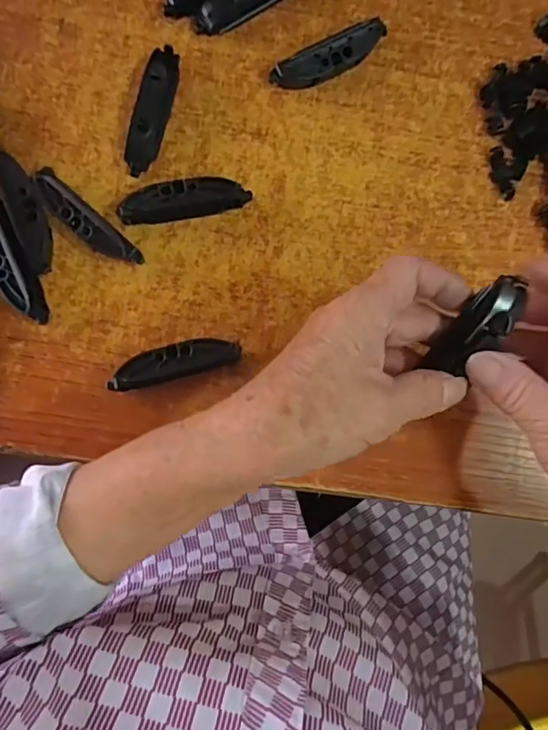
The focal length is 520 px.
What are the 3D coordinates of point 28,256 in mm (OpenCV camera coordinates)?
(-147, -65, 312)

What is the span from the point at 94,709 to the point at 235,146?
0.32 m

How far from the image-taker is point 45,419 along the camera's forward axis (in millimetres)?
328

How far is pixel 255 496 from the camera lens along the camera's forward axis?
38.8 cm

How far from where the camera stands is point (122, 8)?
13.35 inches

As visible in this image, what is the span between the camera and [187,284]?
0.34 metres

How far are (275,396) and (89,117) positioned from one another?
0.24 metres

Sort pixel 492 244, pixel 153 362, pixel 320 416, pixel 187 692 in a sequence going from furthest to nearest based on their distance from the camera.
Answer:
pixel 492 244, pixel 153 362, pixel 187 692, pixel 320 416

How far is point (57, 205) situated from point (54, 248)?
2.7 cm

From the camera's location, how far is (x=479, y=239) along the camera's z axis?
347 mm

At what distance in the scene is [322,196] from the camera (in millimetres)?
343

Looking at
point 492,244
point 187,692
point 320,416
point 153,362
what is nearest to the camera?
point 320,416

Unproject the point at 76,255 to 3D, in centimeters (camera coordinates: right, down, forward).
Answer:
(-12.6, -7.0, 33.1)

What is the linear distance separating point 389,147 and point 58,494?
291mm

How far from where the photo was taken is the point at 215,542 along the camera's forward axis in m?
0.38

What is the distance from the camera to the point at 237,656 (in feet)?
0.83

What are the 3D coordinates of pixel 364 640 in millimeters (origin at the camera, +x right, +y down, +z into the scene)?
(52, 159, 299)

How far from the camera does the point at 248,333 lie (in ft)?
1.10

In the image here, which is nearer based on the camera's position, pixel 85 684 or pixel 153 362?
pixel 85 684

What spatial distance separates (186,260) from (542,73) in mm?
268

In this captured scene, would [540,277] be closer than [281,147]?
Yes

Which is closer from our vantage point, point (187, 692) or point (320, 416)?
point (320, 416)

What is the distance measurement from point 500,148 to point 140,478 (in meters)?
0.31
